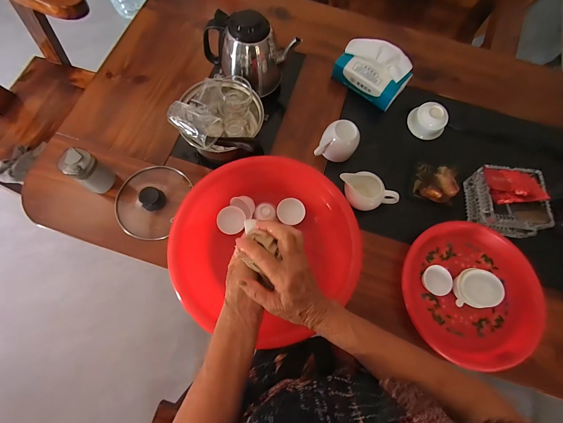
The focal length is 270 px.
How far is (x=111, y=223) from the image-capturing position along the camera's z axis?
533 mm

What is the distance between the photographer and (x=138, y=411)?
1.057 m

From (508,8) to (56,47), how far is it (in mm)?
1520

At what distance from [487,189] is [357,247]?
0.306m

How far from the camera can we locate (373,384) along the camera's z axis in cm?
32.0

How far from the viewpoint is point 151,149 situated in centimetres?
60.0

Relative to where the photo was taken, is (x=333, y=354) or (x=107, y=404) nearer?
(x=333, y=354)

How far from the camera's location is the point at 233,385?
311 millimetres

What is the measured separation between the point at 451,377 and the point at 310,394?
15.2cm

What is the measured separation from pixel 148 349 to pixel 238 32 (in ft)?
3.973

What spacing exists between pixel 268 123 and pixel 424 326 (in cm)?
58.2

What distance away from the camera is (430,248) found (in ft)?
1.763

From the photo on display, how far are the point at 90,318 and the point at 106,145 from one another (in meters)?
0.868

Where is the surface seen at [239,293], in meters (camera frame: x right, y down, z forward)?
(-0.053, 0.104, 0.346)

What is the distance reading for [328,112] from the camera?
2.058 feet

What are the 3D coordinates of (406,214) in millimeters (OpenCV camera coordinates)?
(265, 7, 582)

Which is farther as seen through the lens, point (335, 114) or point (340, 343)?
point (335, 114)

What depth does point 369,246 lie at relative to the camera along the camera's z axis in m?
0.549

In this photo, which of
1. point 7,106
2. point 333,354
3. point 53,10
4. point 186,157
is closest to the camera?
point 333,354

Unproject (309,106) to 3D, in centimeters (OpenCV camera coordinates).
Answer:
(6.6, -24.5, 63.8)

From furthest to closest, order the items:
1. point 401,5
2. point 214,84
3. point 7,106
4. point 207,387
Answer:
point 401,5
point 7,106
point 214,84
point 207,387

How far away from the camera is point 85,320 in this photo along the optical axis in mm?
1093

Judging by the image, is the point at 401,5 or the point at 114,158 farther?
the point at 401,5
